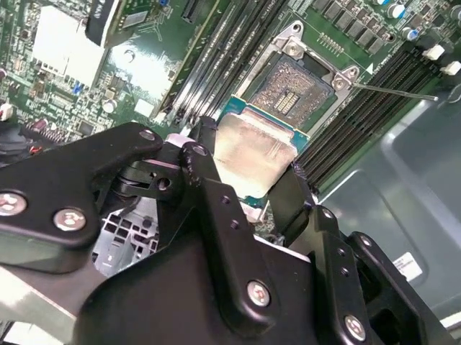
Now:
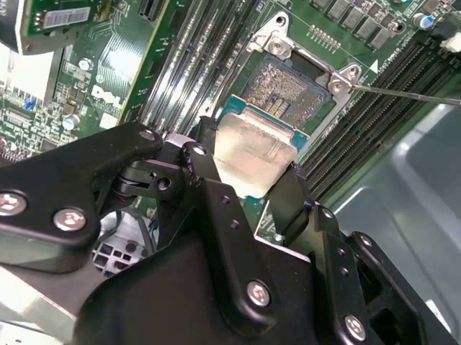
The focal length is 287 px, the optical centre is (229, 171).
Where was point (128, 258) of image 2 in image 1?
[145, 232]
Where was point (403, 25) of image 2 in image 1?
[394, 36]
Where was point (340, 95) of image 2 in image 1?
[341, 91]
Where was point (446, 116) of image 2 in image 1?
[425, 111]
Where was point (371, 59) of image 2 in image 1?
[367, 62]
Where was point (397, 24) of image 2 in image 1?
[390, 35]
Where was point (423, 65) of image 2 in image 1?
[409, 69]
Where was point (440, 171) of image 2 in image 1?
[419, 155]
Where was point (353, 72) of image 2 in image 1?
[352, 73]
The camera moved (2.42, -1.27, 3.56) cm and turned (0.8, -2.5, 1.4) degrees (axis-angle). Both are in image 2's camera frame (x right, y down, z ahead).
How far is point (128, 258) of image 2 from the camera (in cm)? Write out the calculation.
In image 1: (145, 232)
Lens distortion: small
Without the rotation = (145, 232) rotated by (-0.8, 2.5, -1.4) degrees = (160, 237)
Disparity in x = 160 − 128 = 32 px
Pixels from centre = 160 − 229 = -69 px
Depth = (focal length × move right − pixels from centre × move ahead) ÷ disparity = (287 × 2.42 − (-69) × 3.56) ÷ 32 = (694.54 − (-245.64)) ÷ 32 = 940.18 ÷ 32 = 29.4 cm
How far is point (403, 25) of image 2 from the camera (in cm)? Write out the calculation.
In image 1: (394, 36)
Lens distortion: small
Without the rotation = (394, 36) rotated by (-0.8, 2.5, -1.4) degrees = (407, 33)
Disparity in y = 33 − 25 = 8 px, too small to triangulate
Depth by eye ≈ 16.3 cm
